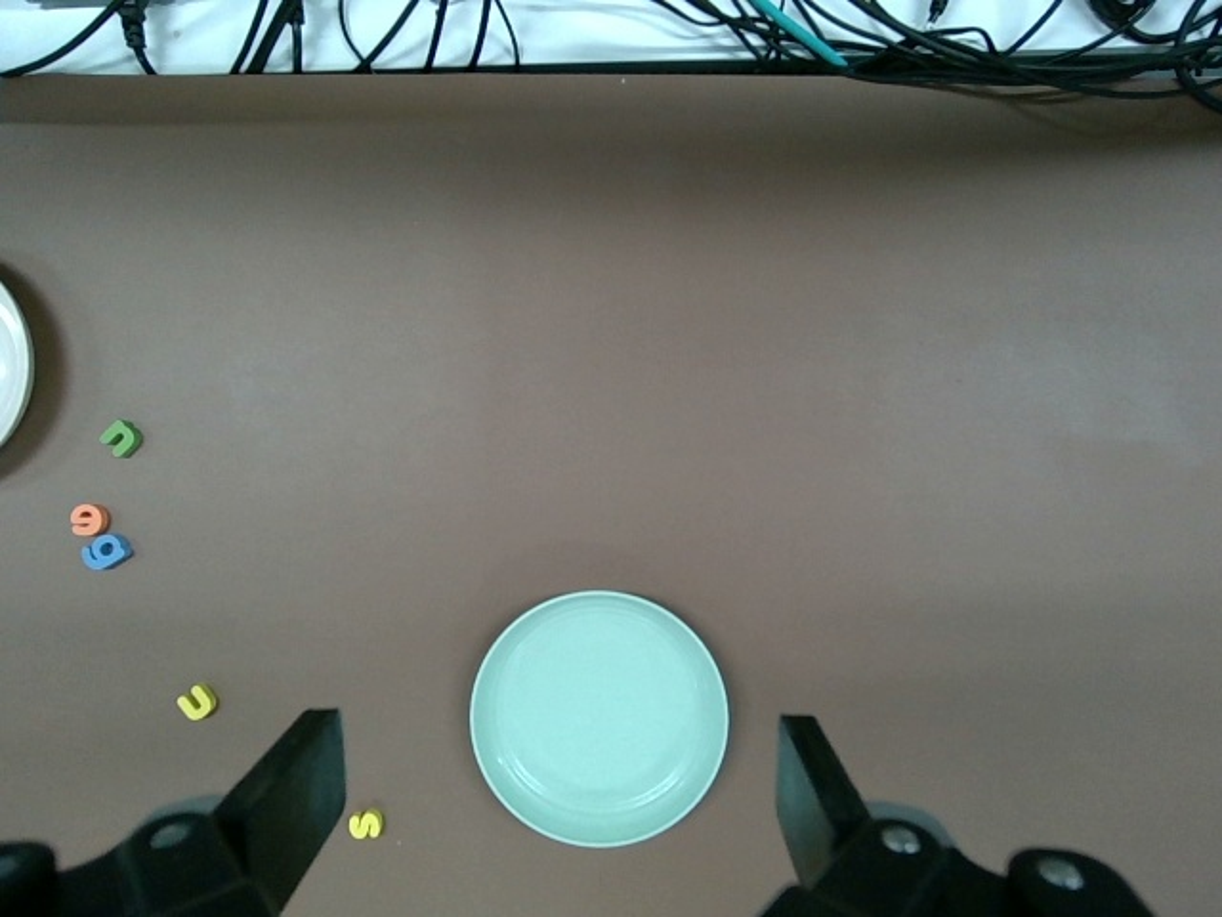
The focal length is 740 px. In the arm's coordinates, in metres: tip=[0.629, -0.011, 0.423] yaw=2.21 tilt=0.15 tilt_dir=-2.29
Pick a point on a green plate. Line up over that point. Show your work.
Green plate: pixel (600, 707)
Spot straight below the gripper: (614, 551)
Error right in the picture: about -0.013 m
Error up in the picture: about -0.123 m
Picture right, in the arm's axes = (cos(yaw), sin(yaw)) = (cos(2.21), sin(2.21)) = (-0.597, 0.803)
Picture up, in the arm's axes = (-sin(yaw), cos(yaw)) = (-0.803, -0.597)
Move = error right * picture right + error up * picture up = -0.013 * (-0.597, 0.803) + (-0.123) * (-0.803, -0.597) = (0.107, 0.063) m
Goal = tip + move = (0.629, -0.011) + (0.107, 0.063) = (0.736, 0.052) m
Distance to move = sqrt(0.107^2 + 0.063^2) = 0.124 m
Lined up before moving (within 0.02 m)? 0.124 >= 0.02, so no
